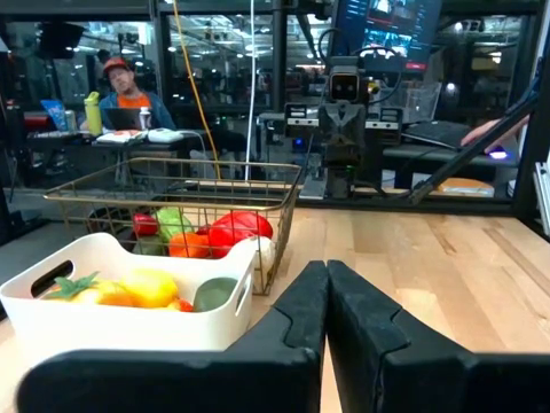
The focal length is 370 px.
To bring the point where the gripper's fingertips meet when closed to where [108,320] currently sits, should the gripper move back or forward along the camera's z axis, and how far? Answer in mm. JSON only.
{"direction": "forward", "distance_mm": 179}

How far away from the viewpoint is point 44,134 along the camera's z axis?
6.951ft

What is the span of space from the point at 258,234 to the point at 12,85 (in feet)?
7.37

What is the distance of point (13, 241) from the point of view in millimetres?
2672

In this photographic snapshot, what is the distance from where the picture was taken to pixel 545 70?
618 millimetres

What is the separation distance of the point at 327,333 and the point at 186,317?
209mm

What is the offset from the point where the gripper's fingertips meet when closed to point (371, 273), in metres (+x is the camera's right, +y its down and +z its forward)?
(0.116, 0.071, 0.388)

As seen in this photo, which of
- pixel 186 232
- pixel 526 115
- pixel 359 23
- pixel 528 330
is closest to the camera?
pixel 528 330

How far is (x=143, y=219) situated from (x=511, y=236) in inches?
23.63

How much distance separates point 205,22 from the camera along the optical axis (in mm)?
3281

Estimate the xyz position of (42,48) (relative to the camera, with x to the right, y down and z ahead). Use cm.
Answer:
(-196.7, -133.9, 324.4)

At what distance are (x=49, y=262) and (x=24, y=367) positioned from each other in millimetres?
95

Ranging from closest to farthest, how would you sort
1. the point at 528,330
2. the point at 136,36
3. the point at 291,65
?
the point at 528,330
the point at 291,65
the point at 136,36

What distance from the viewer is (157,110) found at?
7.543 ft

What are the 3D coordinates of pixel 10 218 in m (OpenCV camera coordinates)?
(-1.919, 0.088, 2.781)

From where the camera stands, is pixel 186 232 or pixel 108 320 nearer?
pixel 108 320

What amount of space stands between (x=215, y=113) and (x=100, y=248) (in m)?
3.24

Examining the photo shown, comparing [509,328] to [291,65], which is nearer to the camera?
[509,328]

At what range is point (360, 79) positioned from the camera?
0.57 m

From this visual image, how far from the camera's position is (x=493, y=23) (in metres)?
3.06

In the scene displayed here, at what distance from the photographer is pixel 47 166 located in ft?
11.45

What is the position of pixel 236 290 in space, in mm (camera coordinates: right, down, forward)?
(-32, 71, 316)

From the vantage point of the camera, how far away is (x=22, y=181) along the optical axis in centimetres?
354.7

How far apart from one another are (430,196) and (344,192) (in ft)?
0.61

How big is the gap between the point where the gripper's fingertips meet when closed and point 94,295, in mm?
284

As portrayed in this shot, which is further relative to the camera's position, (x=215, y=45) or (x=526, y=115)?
(x=215, y=45)

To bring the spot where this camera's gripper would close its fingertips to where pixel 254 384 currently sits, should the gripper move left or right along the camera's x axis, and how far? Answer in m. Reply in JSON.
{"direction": "left", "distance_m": 0.018}
